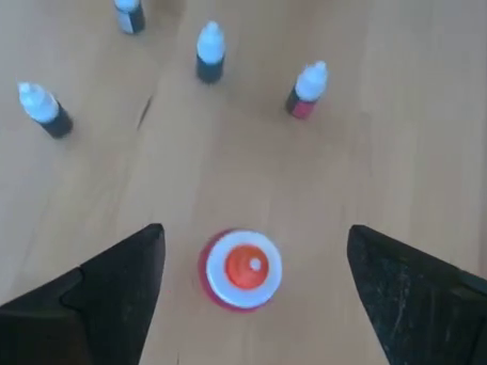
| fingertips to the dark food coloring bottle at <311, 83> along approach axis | 126 mm |
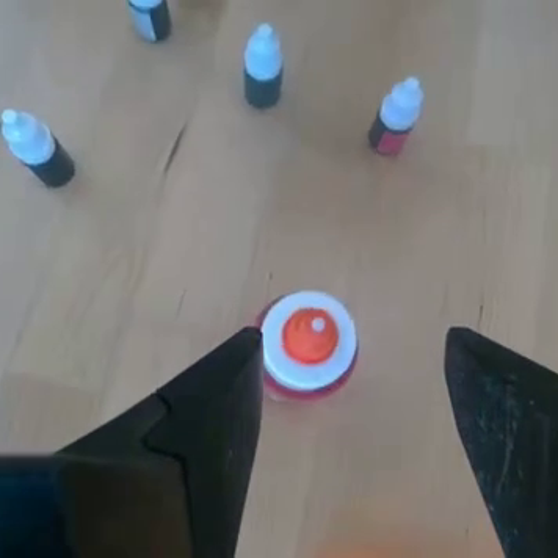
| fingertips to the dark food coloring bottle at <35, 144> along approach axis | 124 mm |
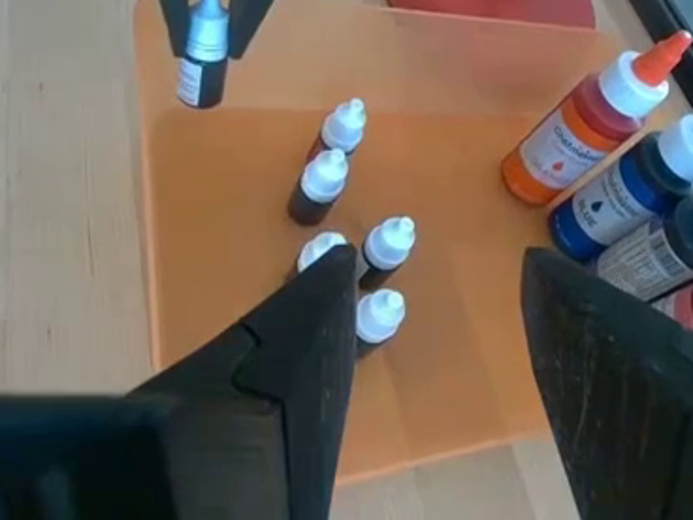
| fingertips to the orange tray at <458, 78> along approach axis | 232 mm |
